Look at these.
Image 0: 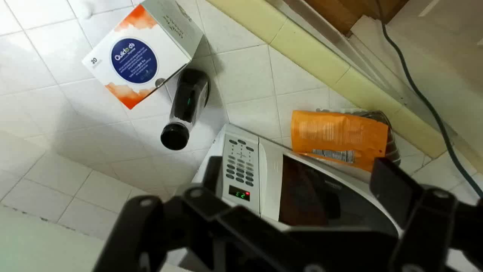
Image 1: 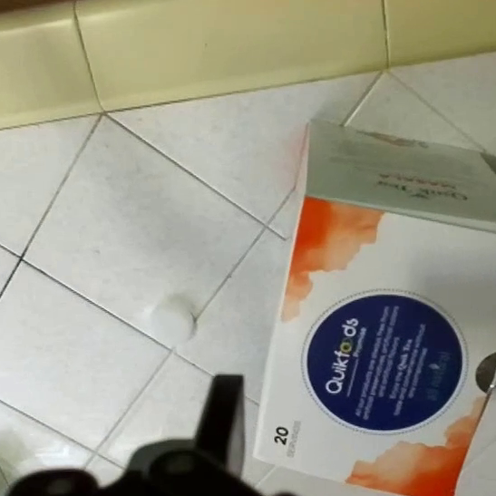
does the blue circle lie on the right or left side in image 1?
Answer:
right
